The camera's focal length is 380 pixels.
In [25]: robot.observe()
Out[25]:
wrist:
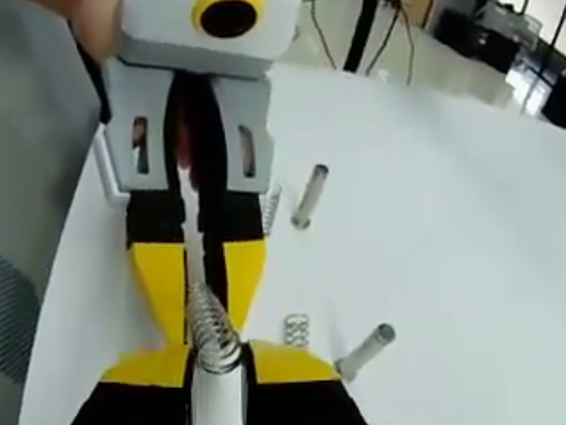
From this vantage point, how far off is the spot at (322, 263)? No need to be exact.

About 29 centimeters.

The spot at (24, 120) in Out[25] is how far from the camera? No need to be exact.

About 25 centimeters.

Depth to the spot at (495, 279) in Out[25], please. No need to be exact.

About 33 centimeters.

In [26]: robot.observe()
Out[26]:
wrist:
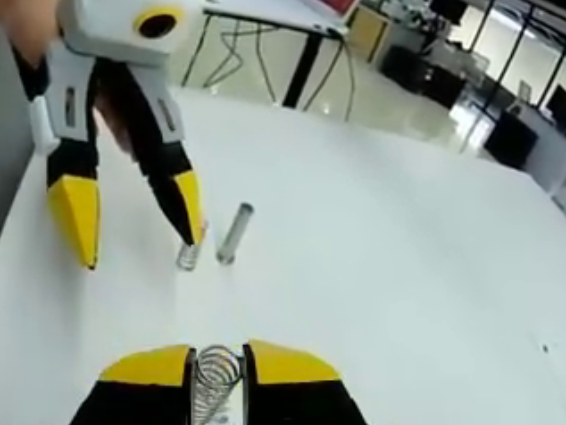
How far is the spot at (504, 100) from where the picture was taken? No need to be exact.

About 440 centimeters.

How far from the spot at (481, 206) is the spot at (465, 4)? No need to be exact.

About 471 centimeters.

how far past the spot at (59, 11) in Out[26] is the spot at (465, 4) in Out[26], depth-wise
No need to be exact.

About 380 centimeters.

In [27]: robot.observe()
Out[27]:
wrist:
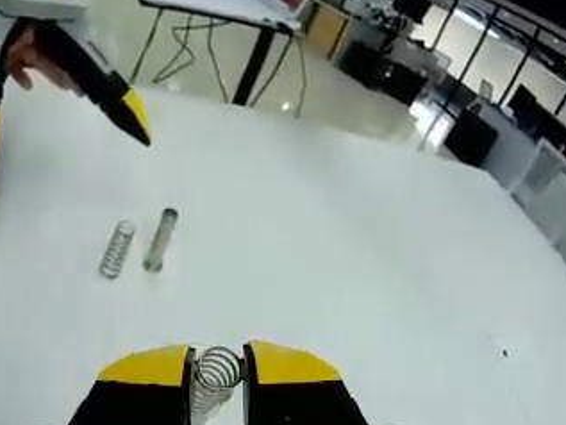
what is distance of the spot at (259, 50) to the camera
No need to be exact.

About 80 centimeters.

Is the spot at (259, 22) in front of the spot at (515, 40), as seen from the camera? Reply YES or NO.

YES.

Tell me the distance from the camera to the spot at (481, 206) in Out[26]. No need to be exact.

About 65 centimeters.

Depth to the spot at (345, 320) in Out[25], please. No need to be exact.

About 26 centimeters.

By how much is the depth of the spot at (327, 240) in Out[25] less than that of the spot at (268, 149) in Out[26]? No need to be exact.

18 centimeters.

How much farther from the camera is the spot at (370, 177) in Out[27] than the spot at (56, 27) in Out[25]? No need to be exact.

32 centimeters.

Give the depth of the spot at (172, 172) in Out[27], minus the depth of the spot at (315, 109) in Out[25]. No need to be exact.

-8 centimeters.

